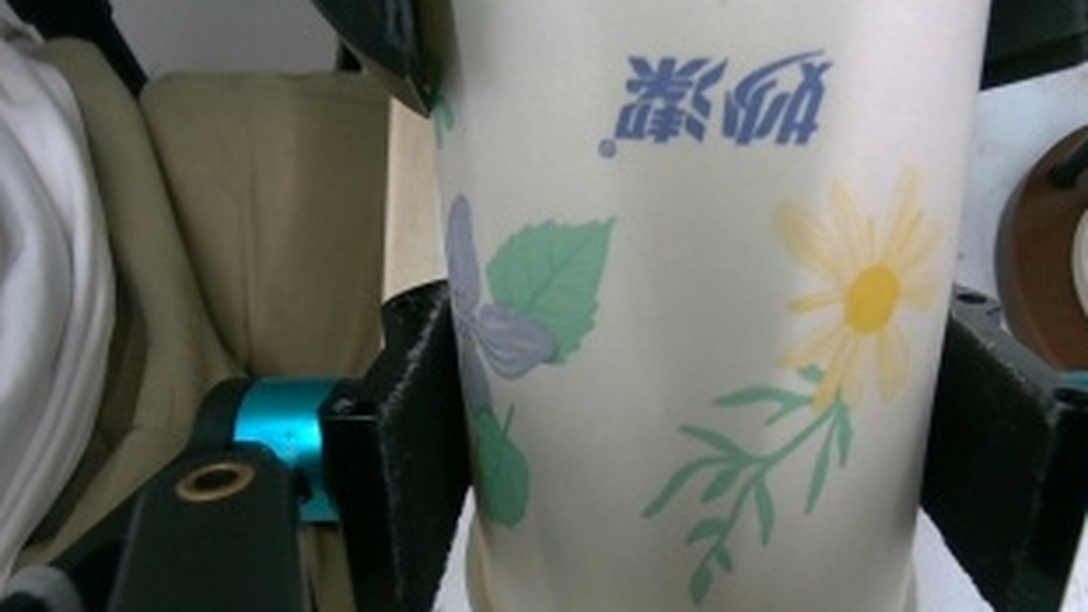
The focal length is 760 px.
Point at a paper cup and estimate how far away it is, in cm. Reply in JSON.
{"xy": [701, 117], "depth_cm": 6.6}
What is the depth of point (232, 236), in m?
0.321
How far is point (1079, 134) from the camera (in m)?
0.225
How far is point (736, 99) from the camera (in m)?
0.065
